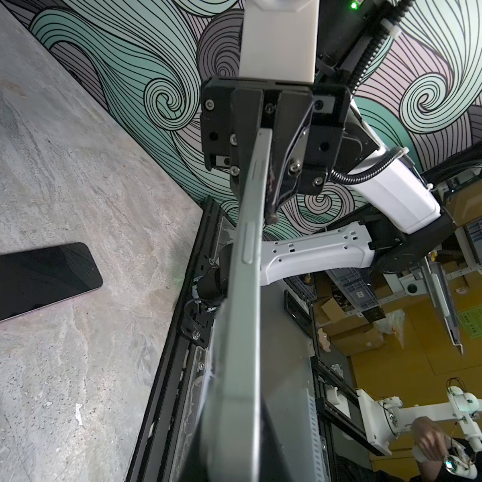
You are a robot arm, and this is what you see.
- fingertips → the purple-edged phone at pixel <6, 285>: 33.1 centimeters
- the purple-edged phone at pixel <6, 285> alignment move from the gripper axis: left: 25.2 centimeters and down: 8.4 centimeters
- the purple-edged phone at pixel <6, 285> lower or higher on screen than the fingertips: higher
